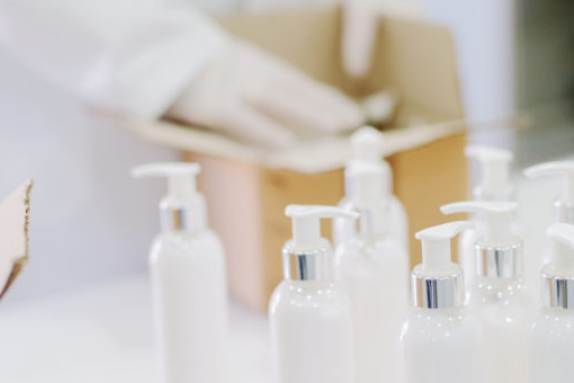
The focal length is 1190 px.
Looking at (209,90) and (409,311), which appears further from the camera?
(209,90)

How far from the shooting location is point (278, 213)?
1.07 meters

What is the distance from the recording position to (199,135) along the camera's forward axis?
1.17m

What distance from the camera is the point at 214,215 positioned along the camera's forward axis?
1.18 metres

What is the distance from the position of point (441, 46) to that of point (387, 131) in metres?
0.17

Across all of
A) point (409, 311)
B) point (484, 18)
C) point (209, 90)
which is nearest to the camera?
point (409, 311)

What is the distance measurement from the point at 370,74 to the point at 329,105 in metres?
0.16

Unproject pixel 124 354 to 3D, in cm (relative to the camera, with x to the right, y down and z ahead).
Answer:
(-14, 14, 106)

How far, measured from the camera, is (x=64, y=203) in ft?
4.52

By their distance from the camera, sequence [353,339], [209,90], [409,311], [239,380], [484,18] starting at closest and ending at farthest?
[409,311]
[353,339]
[239,380]
[209,90]
[484,18]

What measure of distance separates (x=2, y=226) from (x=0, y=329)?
43cm

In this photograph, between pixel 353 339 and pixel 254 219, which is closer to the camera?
pixel 353 339

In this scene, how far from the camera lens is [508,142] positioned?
2.45 m

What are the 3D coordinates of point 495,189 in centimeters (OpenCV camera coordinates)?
(15, 0, 84)

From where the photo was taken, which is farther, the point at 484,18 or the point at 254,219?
the point at 484,18

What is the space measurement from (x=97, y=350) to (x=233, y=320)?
0.13 m

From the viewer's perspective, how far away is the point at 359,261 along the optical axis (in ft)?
2.66

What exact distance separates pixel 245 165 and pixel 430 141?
17 cm

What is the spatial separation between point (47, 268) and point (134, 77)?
282mm

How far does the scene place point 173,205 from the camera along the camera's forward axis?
0.85 m

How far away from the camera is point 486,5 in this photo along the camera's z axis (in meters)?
2.92

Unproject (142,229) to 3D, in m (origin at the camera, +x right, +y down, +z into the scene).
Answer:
(-0.17, 0.04, 1.40)

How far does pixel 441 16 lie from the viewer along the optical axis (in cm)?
304
